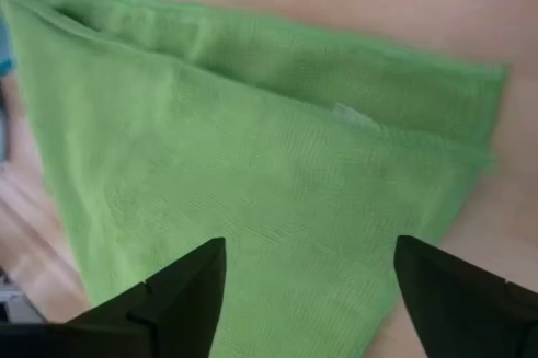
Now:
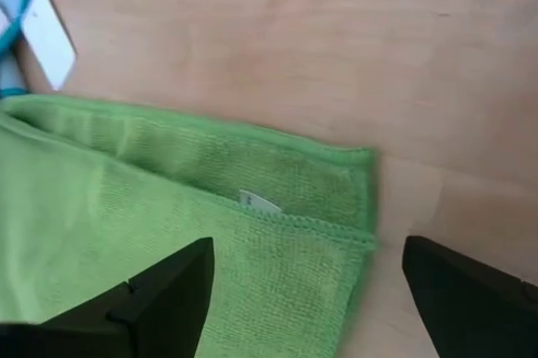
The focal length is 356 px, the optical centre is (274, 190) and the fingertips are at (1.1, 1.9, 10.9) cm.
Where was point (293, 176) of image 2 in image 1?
[404, 88]
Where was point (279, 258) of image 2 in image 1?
[379, 169]
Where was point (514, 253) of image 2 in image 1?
out of view
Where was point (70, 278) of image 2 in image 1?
[141, 184]
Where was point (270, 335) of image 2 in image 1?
[353, 250]
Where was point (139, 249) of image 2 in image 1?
[217, 158]
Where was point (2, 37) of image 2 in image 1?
out of view
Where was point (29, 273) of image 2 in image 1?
[95, 177]
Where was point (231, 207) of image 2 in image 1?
[324, 118]
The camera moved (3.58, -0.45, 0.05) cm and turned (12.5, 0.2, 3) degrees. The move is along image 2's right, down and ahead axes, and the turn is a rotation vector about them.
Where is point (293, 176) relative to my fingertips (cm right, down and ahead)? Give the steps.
Match in image 1: (404, 88)
Lens distortion: small
With the camera's turn undone = (404, 88) rotated by (-12.5, -0.2, -3) degrees = (394, 162)
Shift in x = 394 - 293 = 101 px
Pixels from centre = 394 - 274 = 120 px
Depth = (focal length * move right - pixels from centre * move ahead) / shift = (356 * 3.58 - 120 * 0.05) / 101 = (1274.48 - 6) / 101 = 1268.48 / 101 = 12.6 cm
Right of the camera = (x - centre x) * depth / focal length = (293 - 274) * 12.6 / 356 = 0.7 cm
Down from the camera = (y - centre y) * depth / focal length = (176 - 190) * 12.6 / 356 = -0.5 cm
Offset = (right, down, depth) - fingertips = (0.7, -0.5, 12.6) - (1.1, 1.9, 10.9) = (-0.4, -2.4, 1.7) cm
Between the fingers? no
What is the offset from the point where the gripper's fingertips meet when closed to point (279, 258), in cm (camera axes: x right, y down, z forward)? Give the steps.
Match in image 1: (379, 169)
Lens distortion: small
With the camera's turn undone = (379, 169) rotated by (-12.5, -0.2, -3) degrees = (379, 242)
Shift in x = 379 - 279 = 100 px
Pixels from centre = 379 - 274 = 105 px
Depth = (focal length * move right - pixels from centre * move ahead) / shift = (356 * 3.58 - 105 * 0.05) / 100 = (1274.48 - 5.25) / 100 = 1269.23 / 100 = 12.7 cm
Right of the camera = (x - centre x) * depth / focal length = (279 - 274) * 12.7 / 356 = 0.2 cm
Down from the camera = (y - centre y) * depth / focal length = (258 - 190) * 12.7 / 356 = 2.4 cm
Offset = (right, down, depth) - fingertips = (0.2, 2.4, 12.7) - (1.1, 1.9, 10.9) = (-0.9, 0.5, 1.8) cm
Between the fingers? maybe
